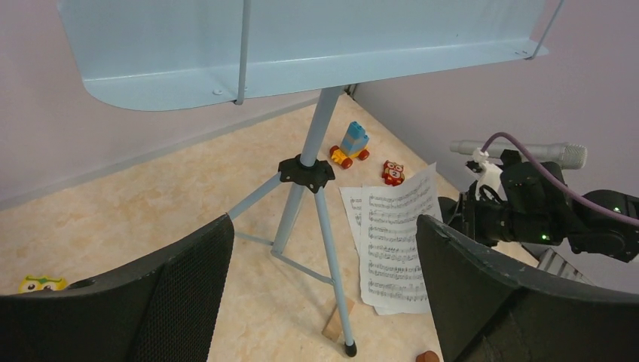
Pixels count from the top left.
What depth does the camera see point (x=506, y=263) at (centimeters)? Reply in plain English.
Its depth is about 9.2 cm.
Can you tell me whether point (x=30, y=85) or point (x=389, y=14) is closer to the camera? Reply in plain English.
It's point (x=389, y=14).
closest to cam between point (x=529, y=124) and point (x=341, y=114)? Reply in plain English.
Point (x=529, y=124) is closer.
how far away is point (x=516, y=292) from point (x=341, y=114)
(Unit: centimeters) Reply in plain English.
Straight line: 90.6 cm.
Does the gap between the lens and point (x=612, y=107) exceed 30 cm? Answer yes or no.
Yes
